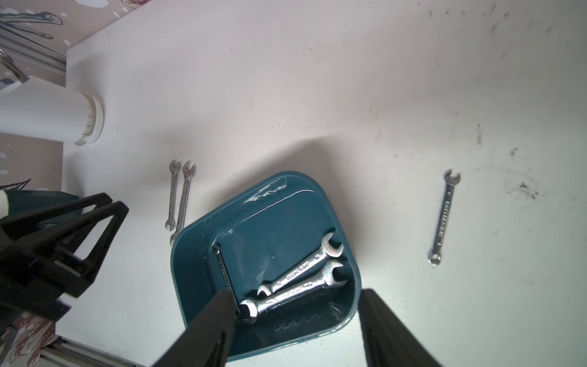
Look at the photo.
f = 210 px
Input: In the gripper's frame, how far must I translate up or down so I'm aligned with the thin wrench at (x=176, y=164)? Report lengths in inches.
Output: Go 2.3 inches down.
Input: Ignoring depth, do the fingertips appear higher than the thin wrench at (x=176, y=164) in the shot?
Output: Nope.
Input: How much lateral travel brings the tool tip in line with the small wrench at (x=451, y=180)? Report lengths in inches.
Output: Probably 6.8 inches right.
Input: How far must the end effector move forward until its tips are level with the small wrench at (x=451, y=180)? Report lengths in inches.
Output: 5.7 inches more.
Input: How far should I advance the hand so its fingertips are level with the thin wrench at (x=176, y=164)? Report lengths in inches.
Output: 11.5 inches from the fingertips.
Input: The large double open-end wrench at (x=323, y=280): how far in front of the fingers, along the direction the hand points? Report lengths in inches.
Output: 4.9 inches along the approach axis.
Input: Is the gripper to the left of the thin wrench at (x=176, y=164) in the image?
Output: Nope.
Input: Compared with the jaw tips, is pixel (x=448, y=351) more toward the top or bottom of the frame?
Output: Pixel (x=448, y=351) is nearer the bottom of the frame than the jaw tips.
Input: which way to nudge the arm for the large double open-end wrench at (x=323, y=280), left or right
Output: Right, judging by the image.
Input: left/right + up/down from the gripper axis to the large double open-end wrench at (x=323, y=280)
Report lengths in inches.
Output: Move 1.4 inches right and 5.6 inches down.
